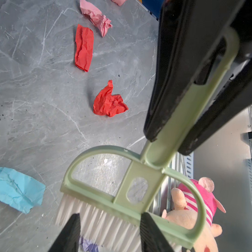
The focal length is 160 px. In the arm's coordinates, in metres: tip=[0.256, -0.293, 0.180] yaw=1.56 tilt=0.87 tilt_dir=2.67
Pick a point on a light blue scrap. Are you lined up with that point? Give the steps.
Light blue scrap: at (7, 187)
Going straight down, the gripper lands at: (91, 214)
Error right in the picture ≈ -0.064 m
Error up in the picture ≈ 0.017 m
Picture right, in the arm's axes = (cos(yaw), sin(yaw)) = (cos(1.56), sin(1.56)) = (0.011, 1.000)
Picture up, in the arm's axes = (-sin(yaw), cos(yaw)) = (-1.000, 0.011)
Move = error right × picture right + error up × picture up = -0.064 × (0.011, 1.000) + 0.017 × (-1.000, 0.011) = (-0.018, -0.064) m
Target = tip + move = (0.256, -0.293) + (-0.018, -0.064) = (0.238, -0.357) m
Length of the move = √((-0.018)² + (-0.064)²) = 0.066 m
Lined up (within 0.02 m)? 0.066 ≥ 0.02, so no
